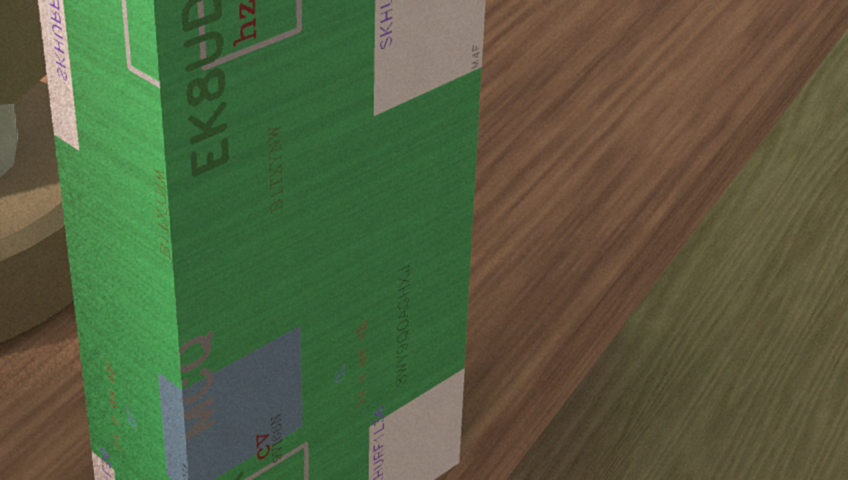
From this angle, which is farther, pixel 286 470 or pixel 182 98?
pixel 286 470

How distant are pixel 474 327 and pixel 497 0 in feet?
0.743

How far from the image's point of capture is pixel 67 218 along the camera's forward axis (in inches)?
13.09

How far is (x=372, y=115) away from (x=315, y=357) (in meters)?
0.059

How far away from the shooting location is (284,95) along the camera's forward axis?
0.310 meters

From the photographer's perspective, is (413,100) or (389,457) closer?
(413,100)

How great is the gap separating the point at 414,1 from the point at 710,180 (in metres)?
0.264

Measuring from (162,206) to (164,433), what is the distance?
61 millimetres

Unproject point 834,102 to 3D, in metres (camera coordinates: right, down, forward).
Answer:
(0.653, -0.219, 2.495)

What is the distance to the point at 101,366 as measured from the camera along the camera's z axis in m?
0.349

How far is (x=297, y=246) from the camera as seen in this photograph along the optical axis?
1.090 feet

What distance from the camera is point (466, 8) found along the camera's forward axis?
339mm

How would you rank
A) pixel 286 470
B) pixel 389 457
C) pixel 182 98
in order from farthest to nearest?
1. pixel 389 457
2. pixel 286 470
3. pixel 182 98

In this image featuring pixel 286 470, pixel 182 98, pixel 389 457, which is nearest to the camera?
pixel 182 98

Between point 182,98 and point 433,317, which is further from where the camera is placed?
point 433,317

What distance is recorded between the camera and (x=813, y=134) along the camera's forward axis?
2.408m

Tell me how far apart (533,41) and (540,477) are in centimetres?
118.1

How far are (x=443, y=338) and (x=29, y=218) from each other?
5.34 inches

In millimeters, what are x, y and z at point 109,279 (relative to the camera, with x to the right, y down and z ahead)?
(-66, 8, 329)

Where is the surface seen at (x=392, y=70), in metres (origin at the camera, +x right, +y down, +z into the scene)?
(-0.007, -0.036, 0.330)

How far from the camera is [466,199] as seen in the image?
0.370 m

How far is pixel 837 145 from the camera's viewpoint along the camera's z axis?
7.816ft

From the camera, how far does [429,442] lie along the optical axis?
403 mm
